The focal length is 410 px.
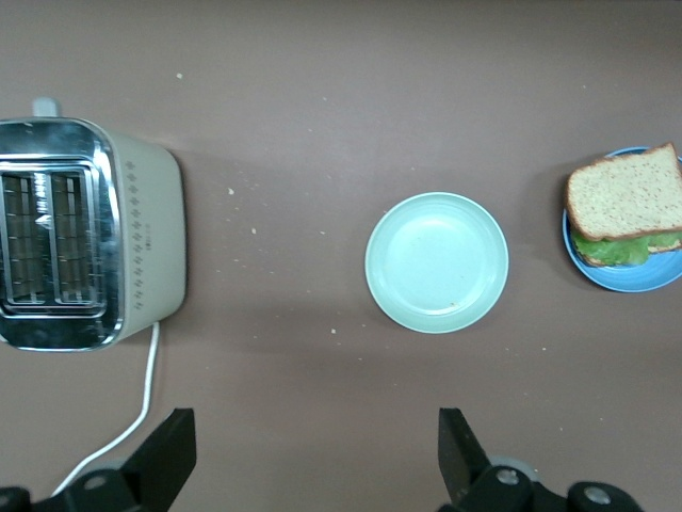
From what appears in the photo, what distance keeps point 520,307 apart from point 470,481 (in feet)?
1.767

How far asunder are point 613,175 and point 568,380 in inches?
11.81

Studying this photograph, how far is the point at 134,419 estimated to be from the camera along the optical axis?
643 millimetres

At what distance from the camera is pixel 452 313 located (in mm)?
597

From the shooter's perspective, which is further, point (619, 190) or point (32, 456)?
point (32, 456)

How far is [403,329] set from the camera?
2.010 ft

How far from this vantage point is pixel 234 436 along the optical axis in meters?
0.641

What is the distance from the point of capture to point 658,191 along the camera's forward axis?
51.6 centimetres

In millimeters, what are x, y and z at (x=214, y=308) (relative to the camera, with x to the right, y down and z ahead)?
(-195, 72, 620)

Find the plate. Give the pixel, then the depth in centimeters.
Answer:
(629,278), 57.7 centimeters

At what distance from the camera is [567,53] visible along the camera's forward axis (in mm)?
563

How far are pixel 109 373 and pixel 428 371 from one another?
493mm

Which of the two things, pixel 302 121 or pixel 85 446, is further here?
pixel 85 446

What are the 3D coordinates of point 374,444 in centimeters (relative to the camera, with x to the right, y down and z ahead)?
(4.6, 28.3, 63.3)

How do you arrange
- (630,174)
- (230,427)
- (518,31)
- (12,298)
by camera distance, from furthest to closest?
(230,427)
(518,31)
(630,174)
(12,298)

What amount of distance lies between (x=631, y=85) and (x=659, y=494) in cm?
60.4

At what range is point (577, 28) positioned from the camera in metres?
0.559

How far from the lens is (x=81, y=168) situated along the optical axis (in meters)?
0.420
